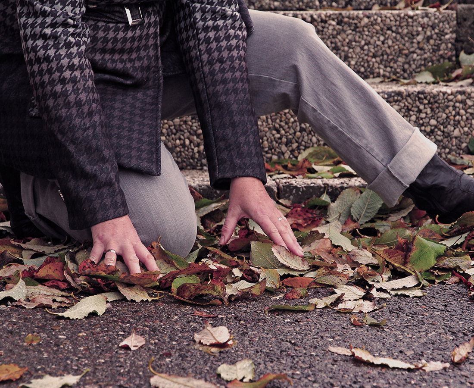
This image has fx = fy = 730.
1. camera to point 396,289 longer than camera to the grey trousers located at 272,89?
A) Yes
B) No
B) No
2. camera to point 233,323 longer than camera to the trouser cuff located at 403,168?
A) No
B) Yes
A) No
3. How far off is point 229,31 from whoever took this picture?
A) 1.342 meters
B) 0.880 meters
A) 1.342 meters
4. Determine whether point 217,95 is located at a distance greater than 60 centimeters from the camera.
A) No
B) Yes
B) Yes
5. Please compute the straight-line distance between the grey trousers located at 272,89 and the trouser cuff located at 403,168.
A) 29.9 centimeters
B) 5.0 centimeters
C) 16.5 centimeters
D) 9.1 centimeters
A) 29.9 centimeters
